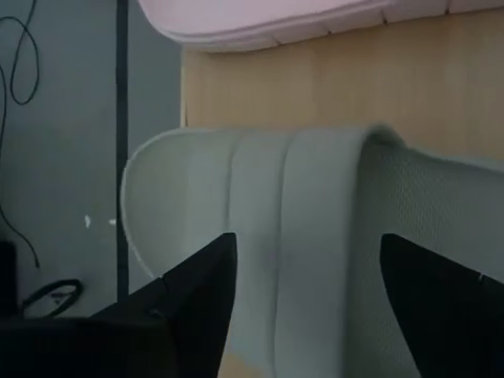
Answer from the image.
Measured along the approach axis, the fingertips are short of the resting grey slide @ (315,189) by 0.5 cm.
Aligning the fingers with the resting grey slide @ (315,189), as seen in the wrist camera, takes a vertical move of 1.9 cm up.
